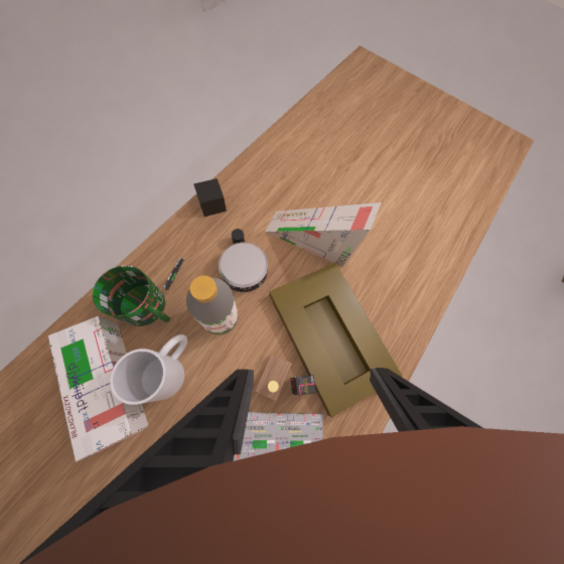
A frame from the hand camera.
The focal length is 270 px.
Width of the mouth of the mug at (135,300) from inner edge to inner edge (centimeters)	7.4
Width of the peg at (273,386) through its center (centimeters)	1.5
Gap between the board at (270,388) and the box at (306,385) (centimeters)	0.7
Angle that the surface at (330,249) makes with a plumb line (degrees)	0
